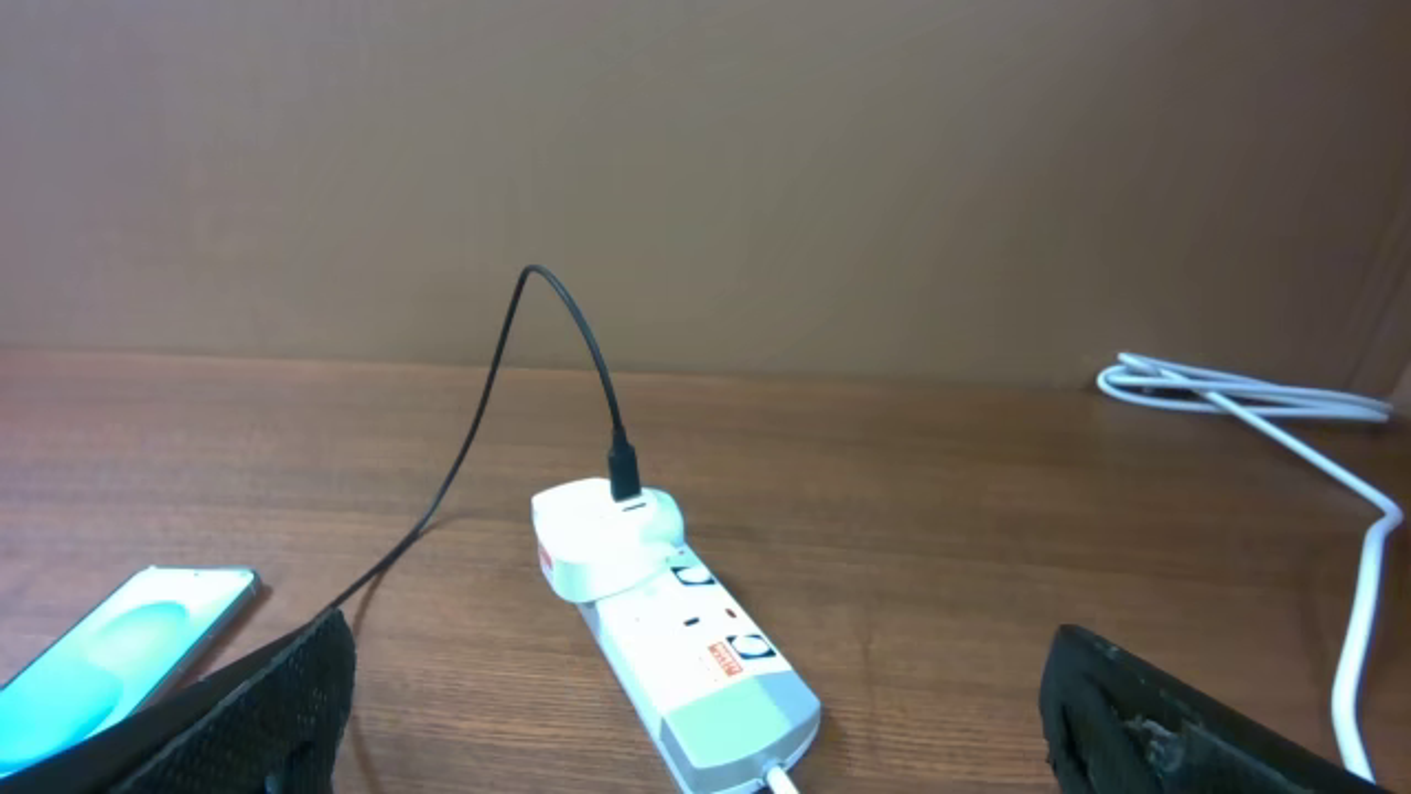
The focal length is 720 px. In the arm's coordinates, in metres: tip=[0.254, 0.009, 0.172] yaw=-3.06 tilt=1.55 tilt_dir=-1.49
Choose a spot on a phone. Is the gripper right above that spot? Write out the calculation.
Phone: at (135, 642)
Where the gripper would land: below the image
Error right in the image ≈ -0.261 m
Error up in the image ≈ 0.179 m
Image right, in the arm's axes = (cos(yaw), sin(yaw)) = (cos(-3.06), sin(-3.06)) = (-0.997, -0.082)
Image up, in the arm's axes = (-sin(yaw), cos(yaw)) = (0.082, -0.997)
Move = error right · image right + error up · image up = -0.261 · (-0.997, -0.082) + 0.179 · (0.082, -0.997) = (0.275, -0.157) m
New position = tip + move = (0.254, 0.009) + (0.275, -0.157) = (0.529, -0.148) m
Length of the move = √(0.275² + (-0.157)²) = 0.317 m
Lined up (within 0.02 m)? 0.317 ≥ 0.02, so no
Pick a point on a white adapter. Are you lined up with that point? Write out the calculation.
White adapter: at (728, 706)
Where the gripper would land: below the image
Error right in the image ≈ 0.015 m
Error up in the image ≈ 0.133 m
Image right, in the arm's axes = (cos(yaw), sin(yaw)) = (cos(-3.06), sin(-3.06)) = (-0.997, -0.082)
Image up, in the arm's axes = (-sin(yaw), cos(yaw)) = (0.082, -0.997)
Move = error right · image right + error up · image up = 0.015 · (-0.997, -0.082) + 0.133 · (0.082, -0.997) = (-0.004, -0.134) m
New position = tip + move = (0.254, 0.009) + (-0.004, -0.134) = (0.250, -0.125) m
Length of the move = √((-0.004)² + (-0.134)²) = 0.134 m
Lined up (within 0.02 m)? 0.134 ≥ 0.02, so no
